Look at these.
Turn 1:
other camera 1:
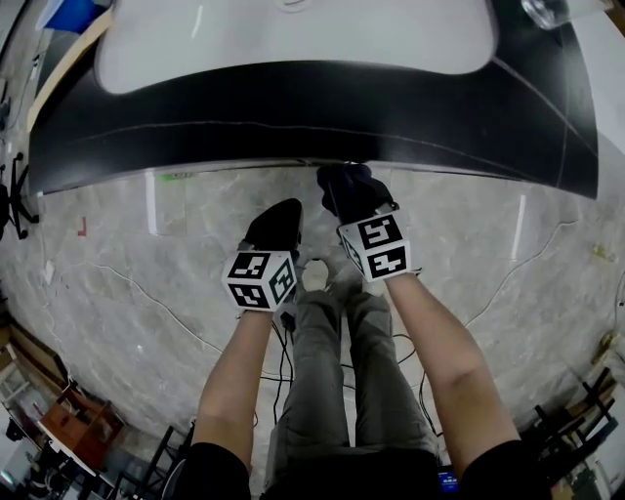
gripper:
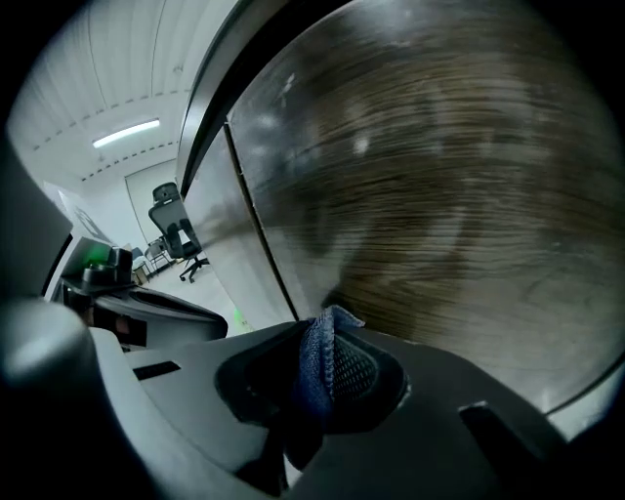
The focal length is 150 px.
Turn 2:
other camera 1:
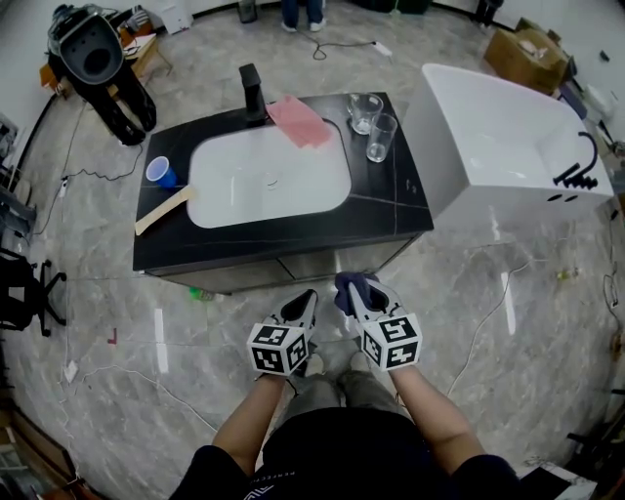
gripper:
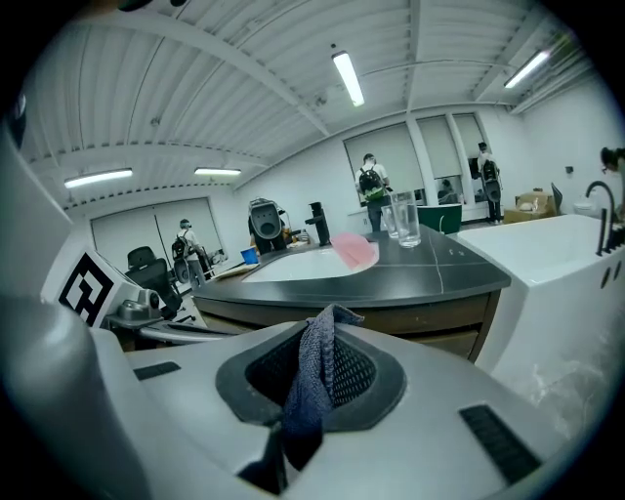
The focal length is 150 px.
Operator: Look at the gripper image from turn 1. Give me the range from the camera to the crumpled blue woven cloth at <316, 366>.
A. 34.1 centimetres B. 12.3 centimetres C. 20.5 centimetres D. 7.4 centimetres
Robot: D
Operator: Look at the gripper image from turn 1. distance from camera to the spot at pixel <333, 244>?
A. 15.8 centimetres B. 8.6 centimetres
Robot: B
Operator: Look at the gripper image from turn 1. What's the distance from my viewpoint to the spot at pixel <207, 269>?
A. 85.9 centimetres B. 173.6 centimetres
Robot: B
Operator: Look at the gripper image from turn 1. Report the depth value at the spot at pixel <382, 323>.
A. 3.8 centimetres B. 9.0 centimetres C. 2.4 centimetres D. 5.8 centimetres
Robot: B
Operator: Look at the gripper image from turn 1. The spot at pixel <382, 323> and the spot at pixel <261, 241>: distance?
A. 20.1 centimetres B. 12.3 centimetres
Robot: B
